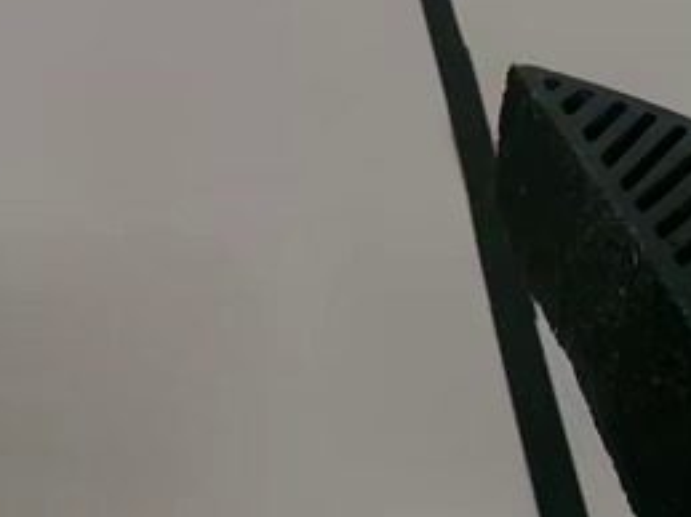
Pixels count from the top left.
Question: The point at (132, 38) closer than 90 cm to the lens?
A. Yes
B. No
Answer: A

